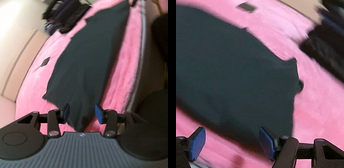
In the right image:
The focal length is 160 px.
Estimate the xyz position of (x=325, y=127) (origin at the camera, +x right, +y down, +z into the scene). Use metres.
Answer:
(0.159, 0.099, 0.348)

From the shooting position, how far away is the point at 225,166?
0.599 feet

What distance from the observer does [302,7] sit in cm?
175.8

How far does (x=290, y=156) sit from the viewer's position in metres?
0.076

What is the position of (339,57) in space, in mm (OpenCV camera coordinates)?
(331, -111, 595)

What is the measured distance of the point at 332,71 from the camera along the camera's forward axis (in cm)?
60.3

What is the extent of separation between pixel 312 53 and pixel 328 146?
1.932 feet

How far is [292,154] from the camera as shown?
3.05 inches

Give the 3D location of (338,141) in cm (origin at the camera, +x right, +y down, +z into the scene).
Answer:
(19.6, 13.2, 33.7)

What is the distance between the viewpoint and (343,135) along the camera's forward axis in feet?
1.197

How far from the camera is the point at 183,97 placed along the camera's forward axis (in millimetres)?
216

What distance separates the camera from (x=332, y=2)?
55.1 cm

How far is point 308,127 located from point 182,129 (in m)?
0.245

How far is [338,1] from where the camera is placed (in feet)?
1.757

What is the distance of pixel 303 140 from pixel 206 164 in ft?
0.626
